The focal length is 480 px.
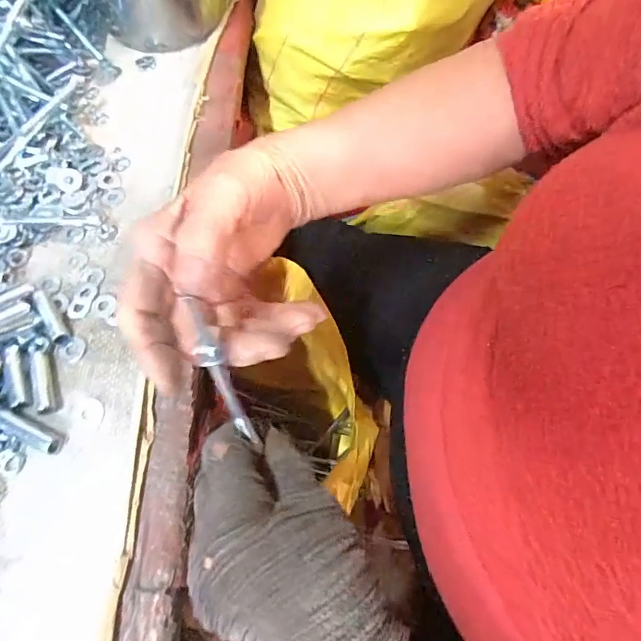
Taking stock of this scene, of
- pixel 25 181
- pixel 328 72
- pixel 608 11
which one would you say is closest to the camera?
pixel 608 11

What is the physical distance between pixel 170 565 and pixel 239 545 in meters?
0.087

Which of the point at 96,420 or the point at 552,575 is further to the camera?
the point at 96,420

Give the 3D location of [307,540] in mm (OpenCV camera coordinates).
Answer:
(-7, 99, 228)

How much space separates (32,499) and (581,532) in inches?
11.09

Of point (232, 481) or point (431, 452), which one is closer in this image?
point (232, 481)

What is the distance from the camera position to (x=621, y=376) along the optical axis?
18.9cm

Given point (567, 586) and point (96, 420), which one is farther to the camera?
point (96, 420)

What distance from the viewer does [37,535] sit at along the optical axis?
0.900ft

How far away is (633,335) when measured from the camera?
0.186m

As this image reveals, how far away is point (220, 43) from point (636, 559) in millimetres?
511

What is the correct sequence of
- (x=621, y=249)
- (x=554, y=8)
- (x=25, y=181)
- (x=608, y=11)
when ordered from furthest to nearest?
1. (x=25, y=181)
2. (x=554, y=8)
3. (x=608, y=11)
4. (x=621, y=249)

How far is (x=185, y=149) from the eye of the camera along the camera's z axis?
401mm

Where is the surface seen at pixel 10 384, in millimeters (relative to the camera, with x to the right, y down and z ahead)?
(-200, 41, 301)

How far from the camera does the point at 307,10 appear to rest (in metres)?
0.459

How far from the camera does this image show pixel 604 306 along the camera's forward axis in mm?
196

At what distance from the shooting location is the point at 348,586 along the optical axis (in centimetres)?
22.3

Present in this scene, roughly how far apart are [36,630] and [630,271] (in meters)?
0.326

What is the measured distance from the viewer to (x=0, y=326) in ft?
1.023

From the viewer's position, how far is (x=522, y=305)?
0.775 feet

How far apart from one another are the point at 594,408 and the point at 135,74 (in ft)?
1.509

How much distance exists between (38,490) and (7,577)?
44 mm

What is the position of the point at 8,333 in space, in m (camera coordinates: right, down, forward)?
(-0.210, 0.008, 0.311)
